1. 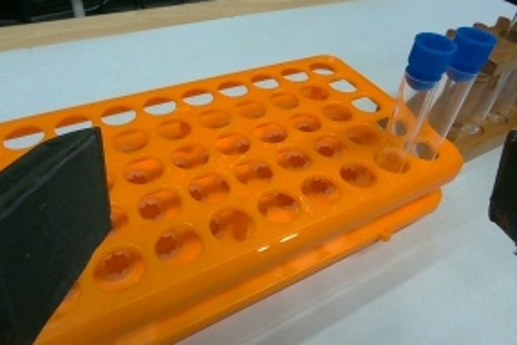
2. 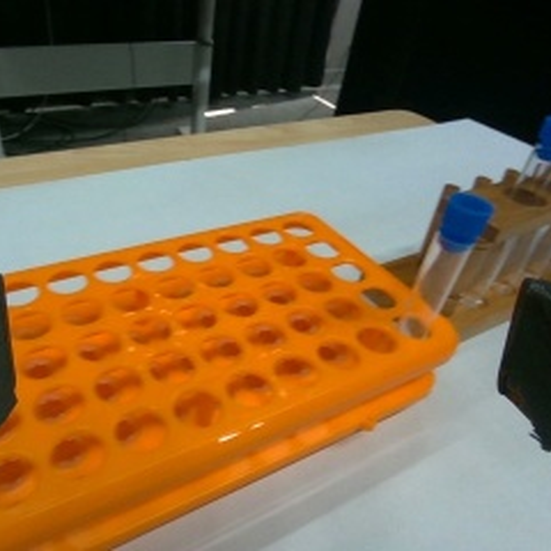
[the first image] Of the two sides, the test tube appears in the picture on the right.
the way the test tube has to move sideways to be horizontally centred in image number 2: left.
